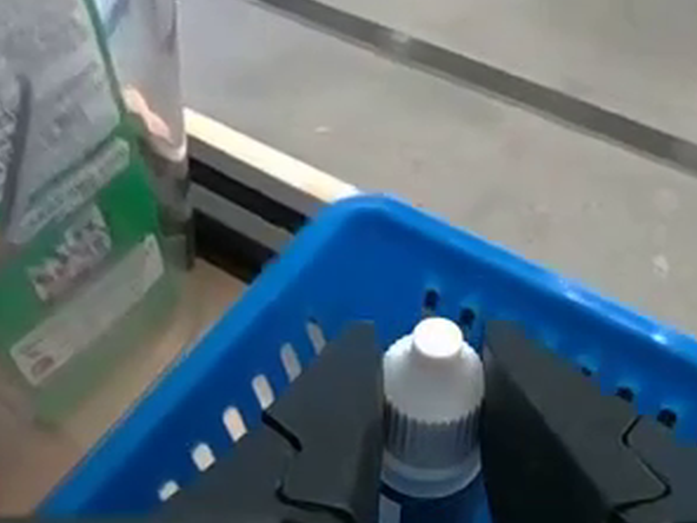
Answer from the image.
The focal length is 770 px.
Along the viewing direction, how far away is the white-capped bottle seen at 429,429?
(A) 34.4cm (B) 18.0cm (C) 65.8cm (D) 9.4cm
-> D
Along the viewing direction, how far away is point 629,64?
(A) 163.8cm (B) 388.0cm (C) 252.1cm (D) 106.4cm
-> A
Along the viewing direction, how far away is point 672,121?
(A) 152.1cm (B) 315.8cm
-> A
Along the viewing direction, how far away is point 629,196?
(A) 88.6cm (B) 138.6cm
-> B
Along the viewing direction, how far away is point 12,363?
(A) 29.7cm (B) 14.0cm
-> B
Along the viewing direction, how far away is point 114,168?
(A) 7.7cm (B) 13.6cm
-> B
